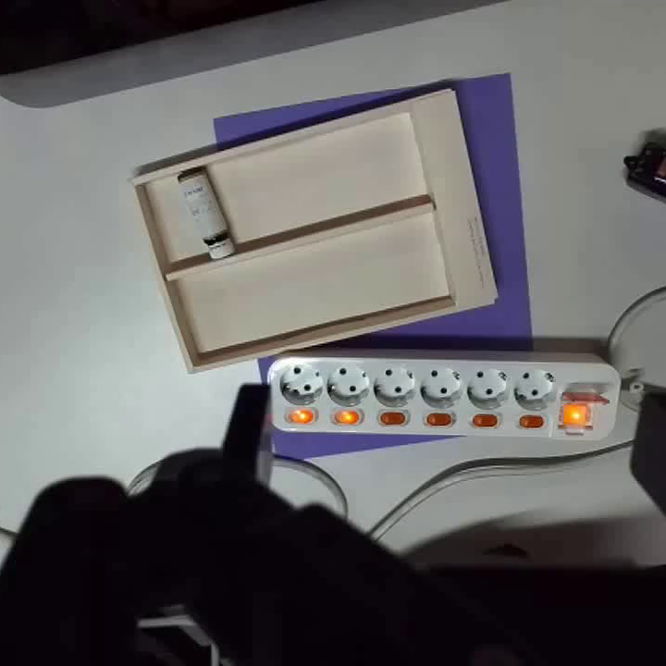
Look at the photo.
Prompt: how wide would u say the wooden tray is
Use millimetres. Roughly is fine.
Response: 186

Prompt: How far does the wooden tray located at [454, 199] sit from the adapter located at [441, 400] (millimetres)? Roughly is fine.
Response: 180

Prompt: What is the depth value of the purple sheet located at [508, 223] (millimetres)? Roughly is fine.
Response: 604

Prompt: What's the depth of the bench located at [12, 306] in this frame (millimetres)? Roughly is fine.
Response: 623

